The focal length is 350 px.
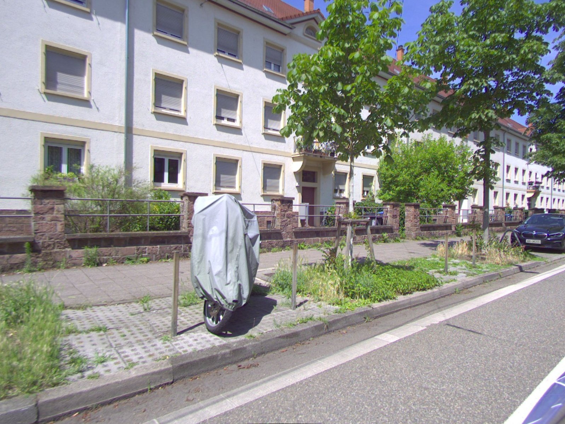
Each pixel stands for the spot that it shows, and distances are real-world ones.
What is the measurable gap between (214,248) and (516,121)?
6069cm

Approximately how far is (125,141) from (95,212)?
5.82 metres

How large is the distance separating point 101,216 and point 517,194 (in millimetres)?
46601

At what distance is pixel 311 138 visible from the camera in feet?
20.8

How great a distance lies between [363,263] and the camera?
762cm

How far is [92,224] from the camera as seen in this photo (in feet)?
25.7

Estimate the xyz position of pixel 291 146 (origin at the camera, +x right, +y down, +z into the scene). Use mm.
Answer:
(479, -3370, 18639)

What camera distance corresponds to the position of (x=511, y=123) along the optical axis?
43464mm

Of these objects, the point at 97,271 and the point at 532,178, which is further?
the point at 532,178

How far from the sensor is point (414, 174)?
2165 cm

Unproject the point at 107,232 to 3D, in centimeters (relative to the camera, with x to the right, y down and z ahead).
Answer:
(-370, 42, 745)

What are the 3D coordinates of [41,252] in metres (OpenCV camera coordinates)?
(-4.62, 0.74, 6.75)

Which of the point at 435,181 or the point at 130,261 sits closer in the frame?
the point at 130,261

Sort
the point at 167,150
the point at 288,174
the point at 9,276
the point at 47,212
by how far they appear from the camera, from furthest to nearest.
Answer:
the point at 288,174 > the point at 167,150 > the point at 47,212 > the point at 9,276

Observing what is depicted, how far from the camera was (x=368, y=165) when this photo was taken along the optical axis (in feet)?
75.2

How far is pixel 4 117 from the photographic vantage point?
11057 mm

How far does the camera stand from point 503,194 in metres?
38.2

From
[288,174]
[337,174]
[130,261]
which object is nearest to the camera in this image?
[130,261]

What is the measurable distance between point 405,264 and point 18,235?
8176 millimetres

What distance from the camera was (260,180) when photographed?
17429 mm

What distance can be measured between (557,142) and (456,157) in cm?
511

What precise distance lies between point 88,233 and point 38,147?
21.2ft

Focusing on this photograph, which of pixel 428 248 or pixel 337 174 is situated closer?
pixel 428 248
